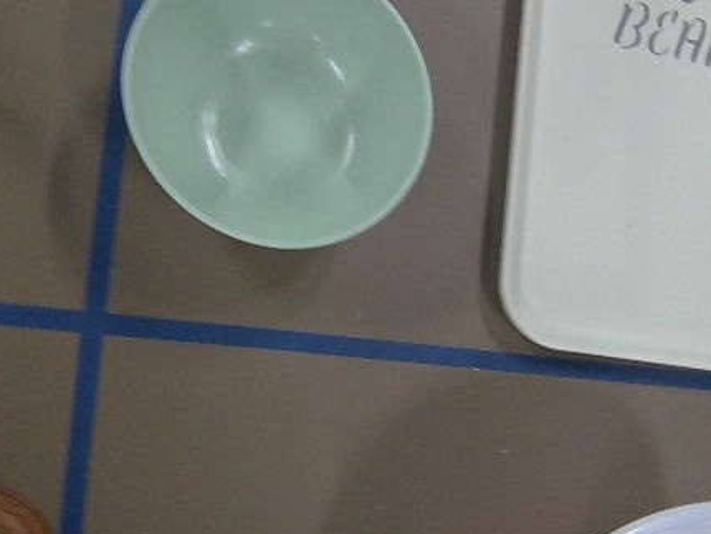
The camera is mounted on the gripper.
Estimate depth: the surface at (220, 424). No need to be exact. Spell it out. Three hundred seventy millimetres
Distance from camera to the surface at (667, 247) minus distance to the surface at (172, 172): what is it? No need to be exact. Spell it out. Ninety-seven millimetres
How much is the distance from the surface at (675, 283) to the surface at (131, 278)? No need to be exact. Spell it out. Two hundred ninety-five millimetres
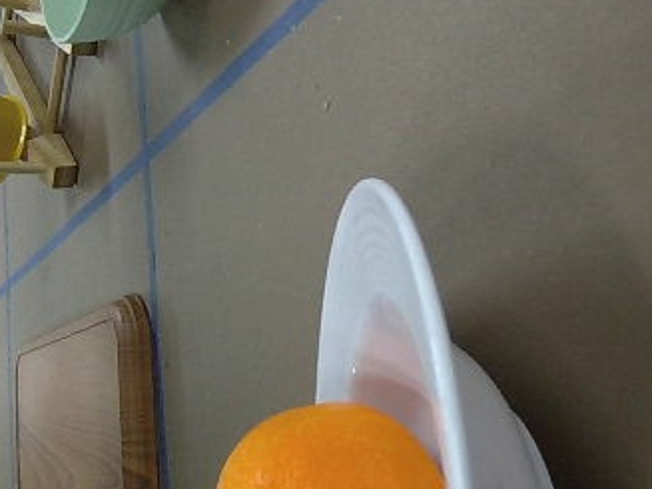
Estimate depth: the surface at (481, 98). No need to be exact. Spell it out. Two hundred seventy-one millimetres
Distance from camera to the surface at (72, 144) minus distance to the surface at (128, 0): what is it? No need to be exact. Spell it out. Two hundred twenty-seven millimetres
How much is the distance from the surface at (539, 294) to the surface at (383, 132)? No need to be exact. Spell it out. Ninety-four millimetres
